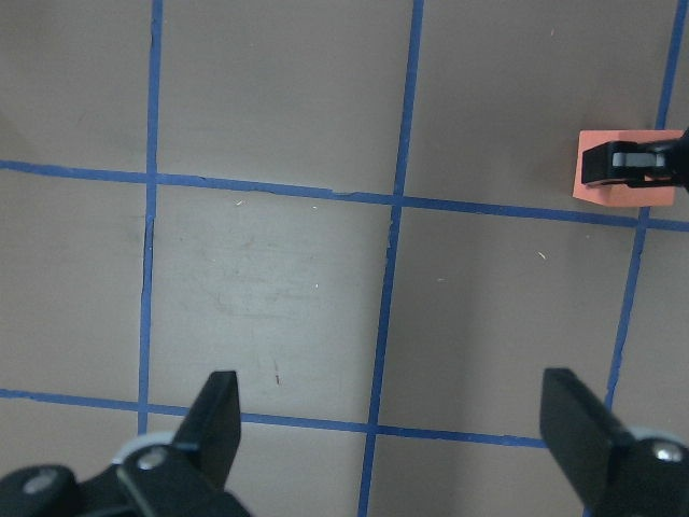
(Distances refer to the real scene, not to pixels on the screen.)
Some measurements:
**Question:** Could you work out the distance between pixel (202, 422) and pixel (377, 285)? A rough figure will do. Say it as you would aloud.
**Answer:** Fifteen inches.

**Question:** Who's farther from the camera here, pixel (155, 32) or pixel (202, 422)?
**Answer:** Pixel (155, 32).

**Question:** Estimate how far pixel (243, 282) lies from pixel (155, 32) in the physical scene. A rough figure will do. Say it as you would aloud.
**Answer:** Ten inches.

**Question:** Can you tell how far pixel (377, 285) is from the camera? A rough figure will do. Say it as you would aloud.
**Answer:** Twenty inches.

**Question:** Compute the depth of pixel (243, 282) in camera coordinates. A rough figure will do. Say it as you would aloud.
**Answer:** Twenty inches.

